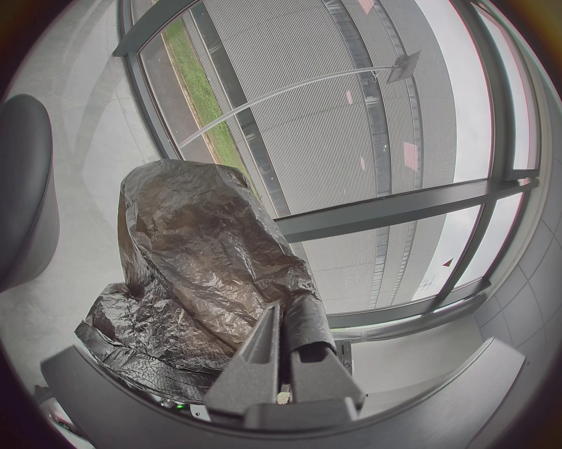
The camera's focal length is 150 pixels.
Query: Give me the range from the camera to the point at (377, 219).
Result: 62.4 centimeters.
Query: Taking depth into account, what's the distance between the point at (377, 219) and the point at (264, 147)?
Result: 62.3 centimeters.
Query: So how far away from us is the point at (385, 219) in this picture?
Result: 61.0 centimeters.
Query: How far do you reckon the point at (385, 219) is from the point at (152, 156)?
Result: 119.5 centimeters.
